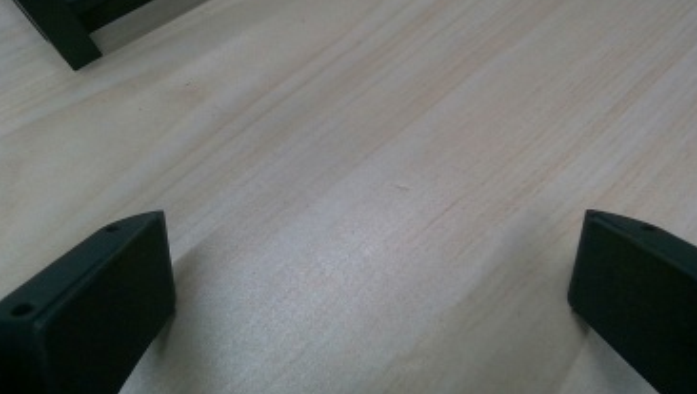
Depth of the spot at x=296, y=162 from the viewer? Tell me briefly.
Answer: The camera sees the spot at x=296, y=162 at a depth of 149 mm.
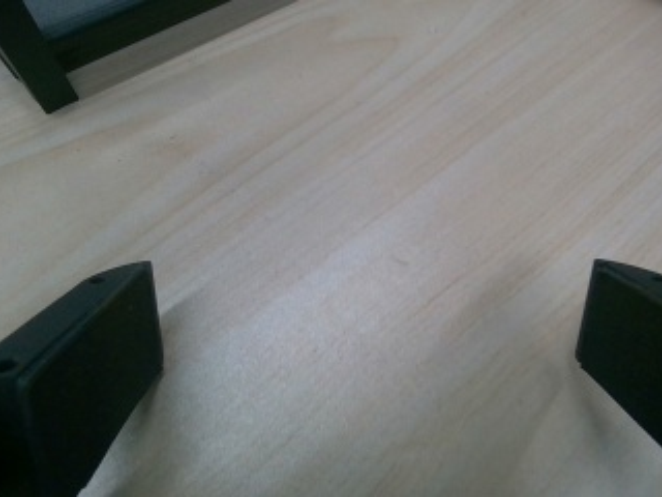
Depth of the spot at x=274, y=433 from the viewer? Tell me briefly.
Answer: The camera sees the spot at x=274, y=433 at a depth of 120 mm.
